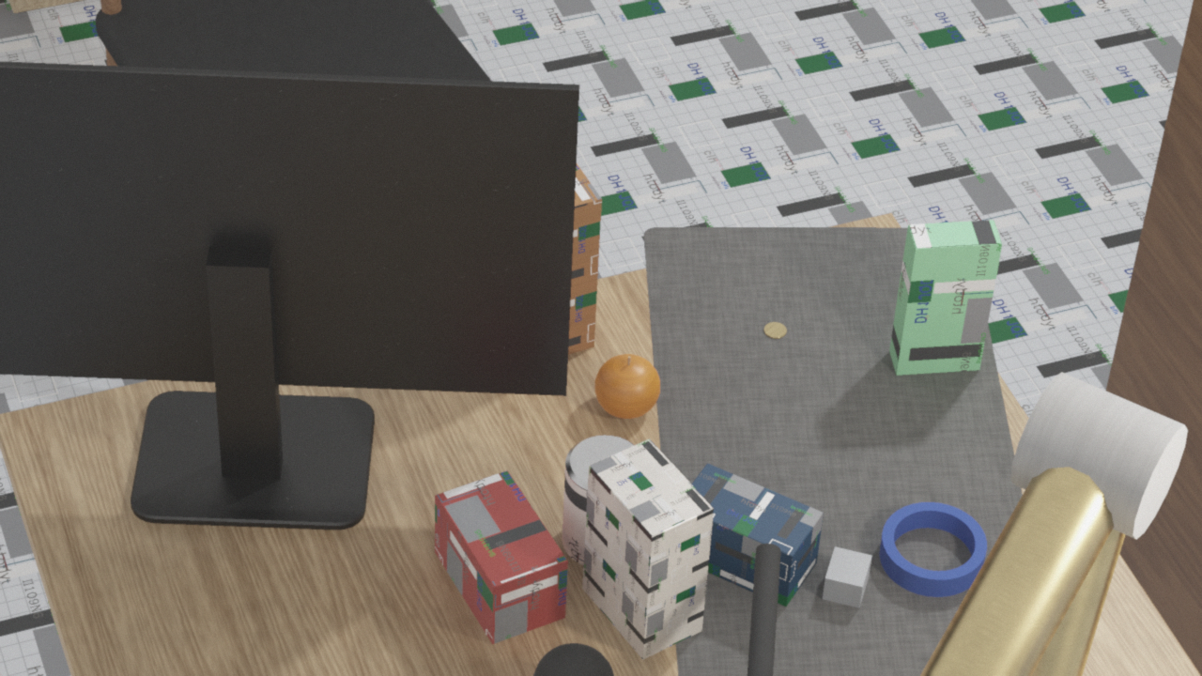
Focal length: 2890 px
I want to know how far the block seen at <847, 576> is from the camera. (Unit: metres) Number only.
2.64

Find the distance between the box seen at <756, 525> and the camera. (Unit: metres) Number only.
2.63

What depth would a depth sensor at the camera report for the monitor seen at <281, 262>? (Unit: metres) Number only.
2.57

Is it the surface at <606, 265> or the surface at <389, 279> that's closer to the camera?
surface at <389, 279>

